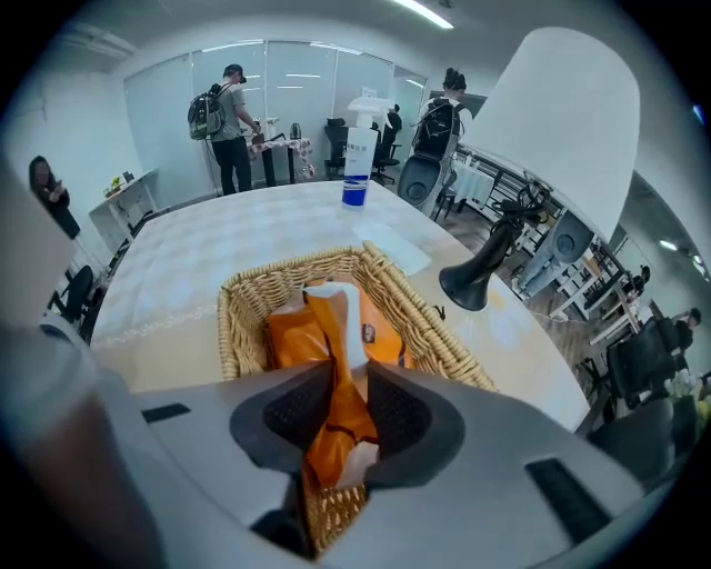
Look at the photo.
At which pixel can you see the basket, and how far away, in inches? If it isn't there, say "N/A".
Answer:
(240,323), 4 inches
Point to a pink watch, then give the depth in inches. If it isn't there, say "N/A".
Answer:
N/A
